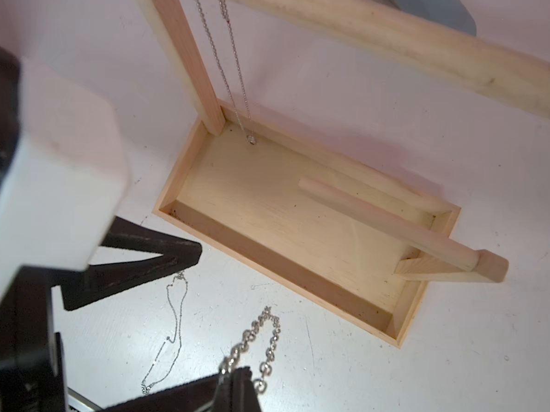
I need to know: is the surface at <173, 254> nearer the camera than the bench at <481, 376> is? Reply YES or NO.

YES

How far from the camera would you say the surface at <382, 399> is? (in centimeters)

The surface at <382, 399> sits about 35.6cm away.

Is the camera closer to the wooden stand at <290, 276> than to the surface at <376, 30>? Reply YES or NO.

NO

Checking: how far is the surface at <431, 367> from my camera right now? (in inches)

14.2in from the camera.

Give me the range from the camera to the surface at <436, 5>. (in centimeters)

The surface at <436, 5> sits about 37.3cm away.

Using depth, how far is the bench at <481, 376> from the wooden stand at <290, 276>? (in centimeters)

That's roughly 22.6cm.

